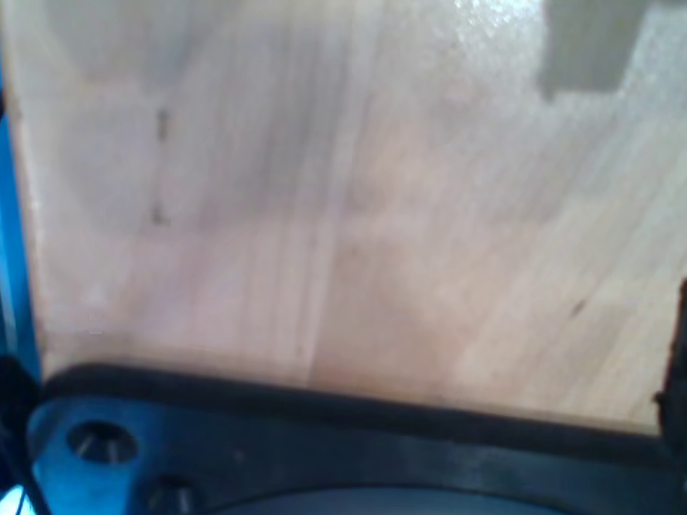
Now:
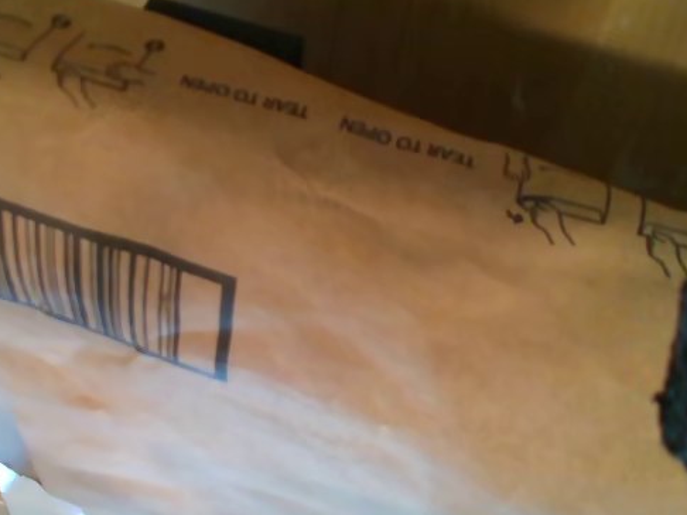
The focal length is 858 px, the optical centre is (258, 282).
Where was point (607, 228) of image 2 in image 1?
out of view
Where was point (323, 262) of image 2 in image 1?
out of view
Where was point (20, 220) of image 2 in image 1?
out of view
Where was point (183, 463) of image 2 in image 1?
out of view
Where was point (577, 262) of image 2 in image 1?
out of view
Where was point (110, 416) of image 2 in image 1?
out of view
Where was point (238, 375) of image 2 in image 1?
out of view
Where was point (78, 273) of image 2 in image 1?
out of view
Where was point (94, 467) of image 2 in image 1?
out of view
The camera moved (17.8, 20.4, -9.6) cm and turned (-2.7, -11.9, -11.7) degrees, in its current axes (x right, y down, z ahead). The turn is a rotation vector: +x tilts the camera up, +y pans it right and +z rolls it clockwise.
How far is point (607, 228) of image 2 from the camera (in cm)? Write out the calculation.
In image 1: out of view, so can't triangulate
Depth ≈ 15.8 cm
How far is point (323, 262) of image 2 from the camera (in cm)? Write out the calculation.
In image 1: out of view, so can't triangulate
Depth ≈ 17.3 cm
